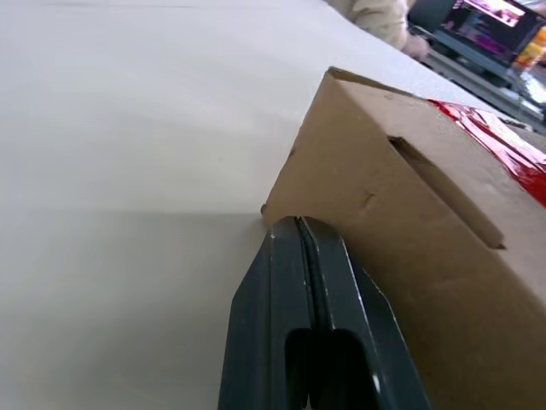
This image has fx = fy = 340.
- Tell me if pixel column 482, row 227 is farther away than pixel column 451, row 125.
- No
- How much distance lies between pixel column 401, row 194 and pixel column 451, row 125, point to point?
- Approximately 56 mm.
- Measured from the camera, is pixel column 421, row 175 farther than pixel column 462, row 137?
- No
